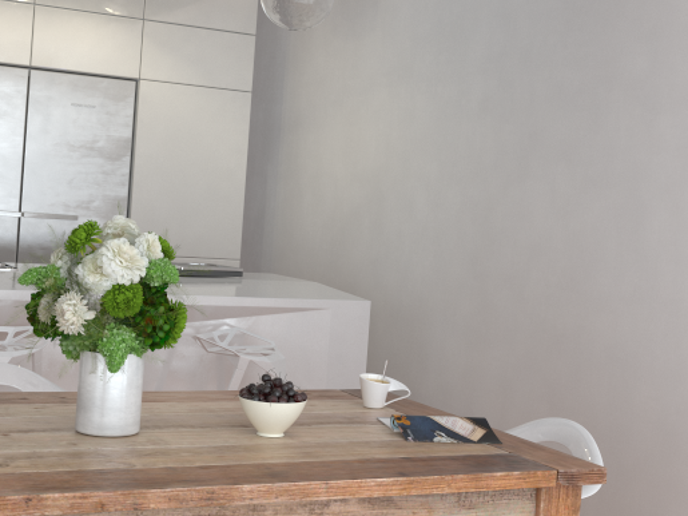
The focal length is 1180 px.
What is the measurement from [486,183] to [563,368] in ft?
2.90

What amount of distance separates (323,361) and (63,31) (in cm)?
245

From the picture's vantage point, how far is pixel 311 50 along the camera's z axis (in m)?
6.37

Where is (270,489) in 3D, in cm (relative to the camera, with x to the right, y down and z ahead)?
(-13, 40, 209)

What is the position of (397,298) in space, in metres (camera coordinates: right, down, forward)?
(0.25, 0.19, 5.45)

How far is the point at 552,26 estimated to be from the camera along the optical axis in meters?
4.50

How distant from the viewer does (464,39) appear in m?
5.04

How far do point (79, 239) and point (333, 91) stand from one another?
3.92 metres

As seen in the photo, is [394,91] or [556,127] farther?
[394,91]

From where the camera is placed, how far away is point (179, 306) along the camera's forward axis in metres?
2.45

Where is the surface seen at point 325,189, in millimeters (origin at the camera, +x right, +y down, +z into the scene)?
(-97, -359, 6153)

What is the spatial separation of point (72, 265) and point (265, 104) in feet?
15.4

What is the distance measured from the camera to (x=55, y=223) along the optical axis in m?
5.99

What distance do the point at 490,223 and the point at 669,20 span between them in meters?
1.20

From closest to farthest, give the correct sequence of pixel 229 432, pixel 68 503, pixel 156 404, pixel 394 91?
pixel 68 503
pixel 229 432
pixel 156 404
pixel 394 91

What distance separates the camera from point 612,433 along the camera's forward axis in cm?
411

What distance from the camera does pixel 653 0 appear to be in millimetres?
4007

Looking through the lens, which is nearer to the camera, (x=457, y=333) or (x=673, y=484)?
(x=673, y=484)

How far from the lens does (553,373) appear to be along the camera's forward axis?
441 centimetres

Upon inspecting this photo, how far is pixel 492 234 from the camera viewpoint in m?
4.80

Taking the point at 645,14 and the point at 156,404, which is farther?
the point at 645,14

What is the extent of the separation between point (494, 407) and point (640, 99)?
139 cm

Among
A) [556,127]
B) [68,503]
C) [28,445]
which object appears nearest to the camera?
[68,503]
